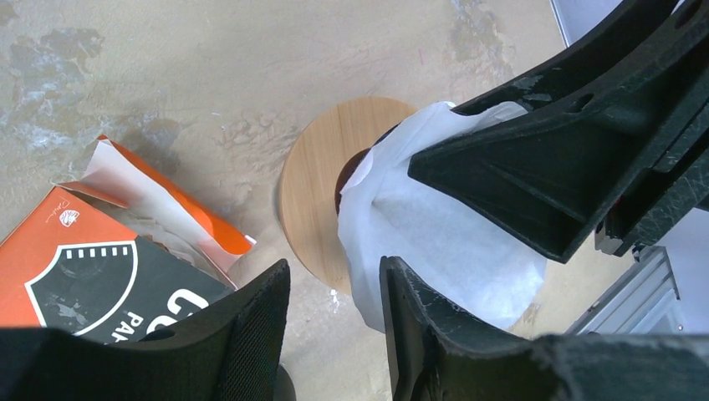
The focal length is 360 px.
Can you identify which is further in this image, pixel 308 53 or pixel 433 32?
pixel 433 32

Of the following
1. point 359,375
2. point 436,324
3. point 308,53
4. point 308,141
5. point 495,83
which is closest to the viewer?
point 436,324

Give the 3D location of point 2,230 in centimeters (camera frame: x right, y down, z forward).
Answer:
(-25.3, 1.9, 25.1)

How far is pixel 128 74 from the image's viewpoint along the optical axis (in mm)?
280

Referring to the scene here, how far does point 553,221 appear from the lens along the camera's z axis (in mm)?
139

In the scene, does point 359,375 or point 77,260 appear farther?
point 359,375

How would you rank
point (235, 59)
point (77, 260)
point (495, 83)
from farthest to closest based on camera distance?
point (495, 83), point (235, 59), point (77, 260)

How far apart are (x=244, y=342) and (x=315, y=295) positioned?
273 millimetres

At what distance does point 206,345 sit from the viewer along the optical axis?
6.5 cm

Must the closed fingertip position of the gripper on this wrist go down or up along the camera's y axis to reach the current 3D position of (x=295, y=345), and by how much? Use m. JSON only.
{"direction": "down", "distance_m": 0.110}

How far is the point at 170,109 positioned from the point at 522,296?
0.29 metres

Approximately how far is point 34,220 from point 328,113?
0.628ft

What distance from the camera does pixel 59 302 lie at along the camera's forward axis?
22.2 centimetres

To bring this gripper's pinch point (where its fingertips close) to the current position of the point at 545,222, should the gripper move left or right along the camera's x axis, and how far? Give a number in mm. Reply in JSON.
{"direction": "right", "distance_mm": 81}

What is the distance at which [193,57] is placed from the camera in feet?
0.98

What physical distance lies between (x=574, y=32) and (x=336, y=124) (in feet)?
1.58

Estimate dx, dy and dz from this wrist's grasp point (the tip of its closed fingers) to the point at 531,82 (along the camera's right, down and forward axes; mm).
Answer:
(91, -83, 25)

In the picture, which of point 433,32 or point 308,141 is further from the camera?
point 433,32

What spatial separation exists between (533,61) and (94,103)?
0.47 m

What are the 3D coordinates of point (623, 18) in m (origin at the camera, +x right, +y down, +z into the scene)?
(0.110, -0.078, 0.149)

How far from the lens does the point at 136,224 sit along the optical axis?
24.6 cm

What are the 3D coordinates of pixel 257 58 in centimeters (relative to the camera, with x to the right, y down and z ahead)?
(-9.2, -13.0, 31.9)

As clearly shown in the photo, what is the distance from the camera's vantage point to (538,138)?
127mm

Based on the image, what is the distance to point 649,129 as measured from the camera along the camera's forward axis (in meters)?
0.11

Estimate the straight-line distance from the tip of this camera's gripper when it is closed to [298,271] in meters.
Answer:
0.20

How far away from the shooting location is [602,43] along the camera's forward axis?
6.17 inches

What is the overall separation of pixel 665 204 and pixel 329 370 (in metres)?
0.31
